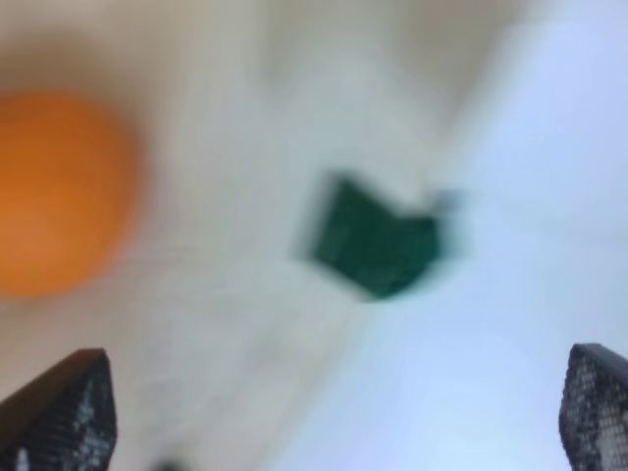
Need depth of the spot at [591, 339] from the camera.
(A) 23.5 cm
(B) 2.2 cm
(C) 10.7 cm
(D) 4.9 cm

A

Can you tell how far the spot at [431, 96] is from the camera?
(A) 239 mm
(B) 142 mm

A

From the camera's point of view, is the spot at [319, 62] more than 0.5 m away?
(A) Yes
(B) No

B

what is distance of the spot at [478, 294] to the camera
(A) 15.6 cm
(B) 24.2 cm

B

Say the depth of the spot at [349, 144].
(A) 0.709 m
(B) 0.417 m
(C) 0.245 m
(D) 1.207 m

C

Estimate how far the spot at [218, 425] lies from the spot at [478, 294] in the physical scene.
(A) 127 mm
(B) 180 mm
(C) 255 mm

A

